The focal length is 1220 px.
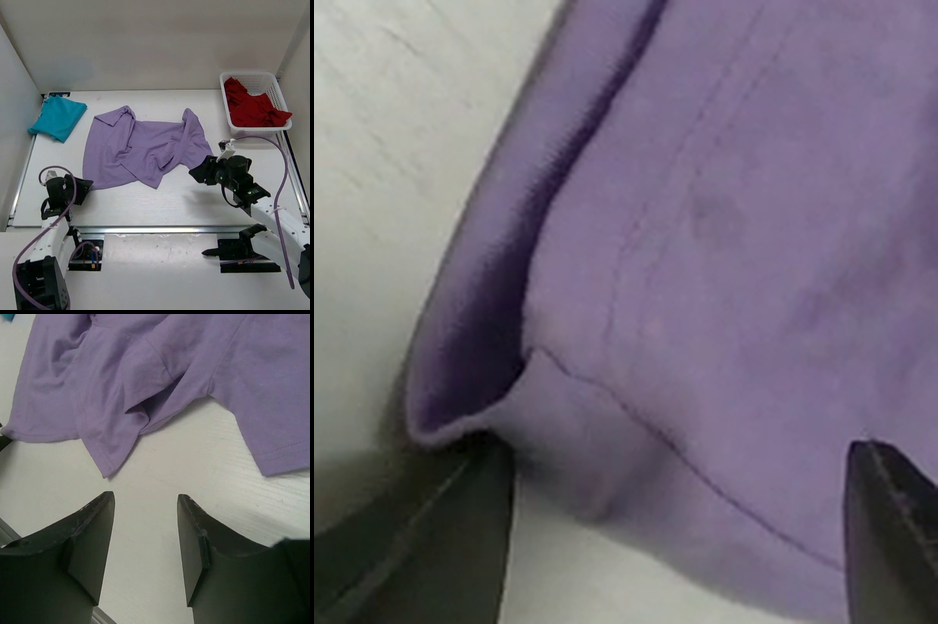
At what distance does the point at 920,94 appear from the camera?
0.186 meters

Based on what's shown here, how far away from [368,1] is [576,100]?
29 mm

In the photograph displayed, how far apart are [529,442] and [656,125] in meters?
0.042

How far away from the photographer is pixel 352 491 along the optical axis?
13.8 cm

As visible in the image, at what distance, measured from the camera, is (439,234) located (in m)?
0.136

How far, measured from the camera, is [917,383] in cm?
20.8

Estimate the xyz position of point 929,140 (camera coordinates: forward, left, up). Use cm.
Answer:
(19.1, -4.8, 2.7)

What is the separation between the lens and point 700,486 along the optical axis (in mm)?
174

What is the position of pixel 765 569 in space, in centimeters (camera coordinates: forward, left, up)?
(19.3, -2.2, -4.1)

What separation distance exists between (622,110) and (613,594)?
0.226 feet

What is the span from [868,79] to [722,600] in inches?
3.27

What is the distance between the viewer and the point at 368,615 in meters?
0.094

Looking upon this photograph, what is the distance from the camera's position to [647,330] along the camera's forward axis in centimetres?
16.2

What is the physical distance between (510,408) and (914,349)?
0.087 m

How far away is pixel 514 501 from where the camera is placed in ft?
0.509

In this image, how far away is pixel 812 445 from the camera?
193mm

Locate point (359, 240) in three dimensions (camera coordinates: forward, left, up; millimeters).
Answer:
(130, 28, 7)
